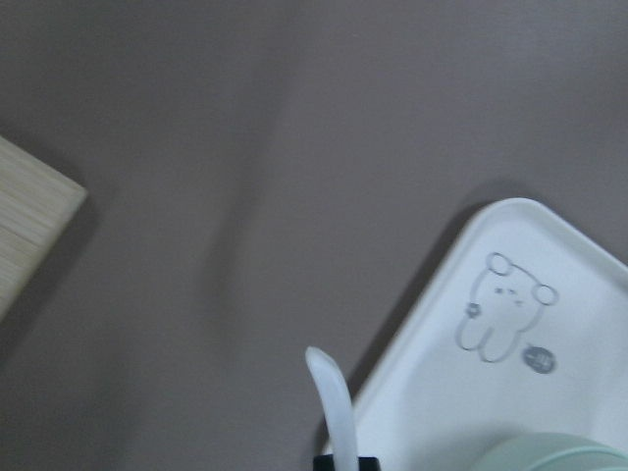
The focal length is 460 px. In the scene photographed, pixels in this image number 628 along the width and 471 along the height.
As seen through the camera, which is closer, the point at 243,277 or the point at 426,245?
the point at 243,277

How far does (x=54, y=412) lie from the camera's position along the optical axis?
0.243 meters

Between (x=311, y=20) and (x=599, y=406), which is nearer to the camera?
(x=311, y=20)

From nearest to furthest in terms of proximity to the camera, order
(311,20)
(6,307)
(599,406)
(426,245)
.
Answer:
(6,307) → (311,20) → (426,245) → (599,406)

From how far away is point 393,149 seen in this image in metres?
0.269

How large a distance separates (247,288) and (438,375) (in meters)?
0.132

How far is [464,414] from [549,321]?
0.083 metres

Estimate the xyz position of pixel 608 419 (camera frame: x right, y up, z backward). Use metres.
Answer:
(0.206, -0.127, -0.317)

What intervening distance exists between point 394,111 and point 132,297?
7.12 inches

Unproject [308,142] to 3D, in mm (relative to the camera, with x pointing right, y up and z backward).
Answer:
(-3, 54, -258)

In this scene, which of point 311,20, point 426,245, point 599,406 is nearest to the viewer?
point 311,20

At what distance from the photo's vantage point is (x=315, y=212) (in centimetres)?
26.3

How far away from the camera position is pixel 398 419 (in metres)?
0.284

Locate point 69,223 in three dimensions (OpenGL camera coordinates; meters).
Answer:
(-0.127, 0.008, -0.236)

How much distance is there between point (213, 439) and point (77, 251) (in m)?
0.129

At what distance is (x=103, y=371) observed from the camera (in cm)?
24.6

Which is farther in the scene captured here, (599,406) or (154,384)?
(599,406)

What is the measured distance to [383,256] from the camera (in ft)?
0.896

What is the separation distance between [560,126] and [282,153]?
180mm

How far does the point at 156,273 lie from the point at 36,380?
0.083 meters

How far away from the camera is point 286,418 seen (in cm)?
27.0

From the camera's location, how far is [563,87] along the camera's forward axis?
0.288 metres

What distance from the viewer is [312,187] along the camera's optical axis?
261 millimetres
